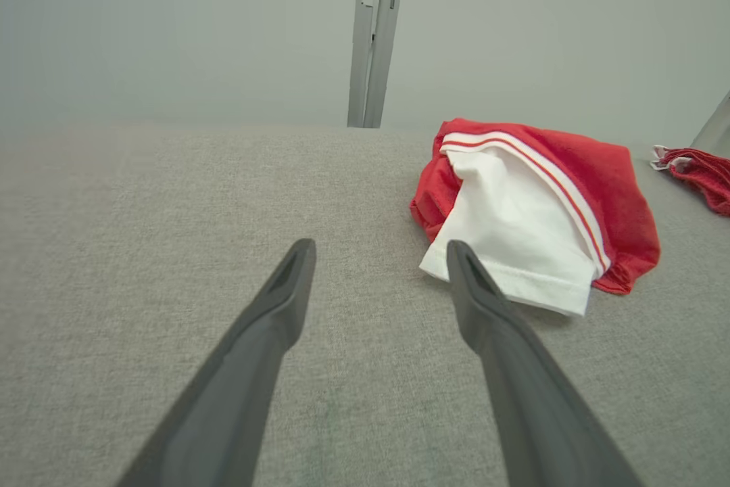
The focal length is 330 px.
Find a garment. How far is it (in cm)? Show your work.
Pixel: (528, 191)
Endpoints: (418, 185), (659, 246)
Apparent size = sqrt((659 - 418)^2 + (246 - 185)^2) = 249 px
Actual size: about 17.3 cm
Depth = focal length * actual size / apparent size = 330 * 17.3 / 249 = 22.9 cm
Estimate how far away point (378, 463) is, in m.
0.145
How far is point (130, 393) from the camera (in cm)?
14.9
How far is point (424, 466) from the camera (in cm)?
14.6
